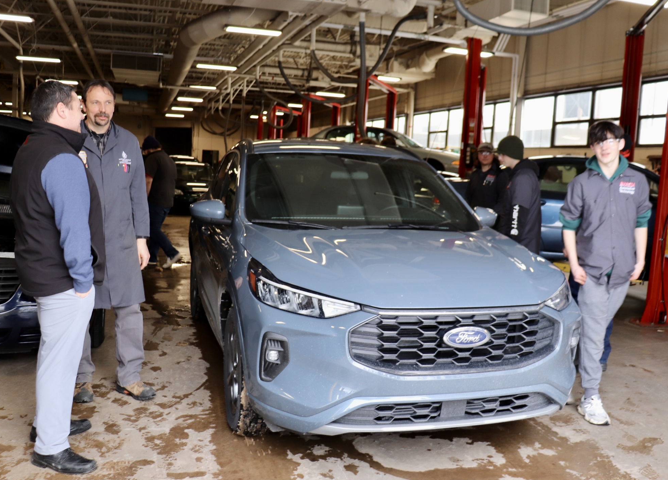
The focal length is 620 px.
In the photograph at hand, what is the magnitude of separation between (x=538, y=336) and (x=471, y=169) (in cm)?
857

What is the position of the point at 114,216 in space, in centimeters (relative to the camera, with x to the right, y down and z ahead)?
(-121, -13, 340)

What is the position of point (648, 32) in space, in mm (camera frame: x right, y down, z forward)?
(6561, -4326, 12831)

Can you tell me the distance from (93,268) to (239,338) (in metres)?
0.73

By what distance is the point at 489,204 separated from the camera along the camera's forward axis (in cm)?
618

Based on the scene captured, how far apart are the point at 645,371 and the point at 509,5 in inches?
300

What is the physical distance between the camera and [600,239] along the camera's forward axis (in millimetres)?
3487

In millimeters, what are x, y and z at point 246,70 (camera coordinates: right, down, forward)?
(-2822, -5506, 19943)

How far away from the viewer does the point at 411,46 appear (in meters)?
19.8

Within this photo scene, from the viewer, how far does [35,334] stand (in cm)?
377

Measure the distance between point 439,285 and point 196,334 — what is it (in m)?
2.82

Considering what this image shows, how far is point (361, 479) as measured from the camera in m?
2.74

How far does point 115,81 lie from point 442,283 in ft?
87.3

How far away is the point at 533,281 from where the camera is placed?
291 centimetres

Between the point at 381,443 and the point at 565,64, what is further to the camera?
the point at 565,64

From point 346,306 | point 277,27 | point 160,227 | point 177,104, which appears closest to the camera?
point 346,306

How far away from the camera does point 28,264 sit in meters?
2.61

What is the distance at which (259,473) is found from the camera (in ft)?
9.05

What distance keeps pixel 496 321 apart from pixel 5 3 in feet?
52.9

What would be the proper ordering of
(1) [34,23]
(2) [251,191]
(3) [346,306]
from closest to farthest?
(3) [346,306] → (2) [251,191] → (1) [34,23]

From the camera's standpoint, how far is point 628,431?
339 cm

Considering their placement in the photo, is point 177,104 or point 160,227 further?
point 177,104

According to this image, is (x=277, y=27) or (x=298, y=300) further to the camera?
(x=277, y=27)
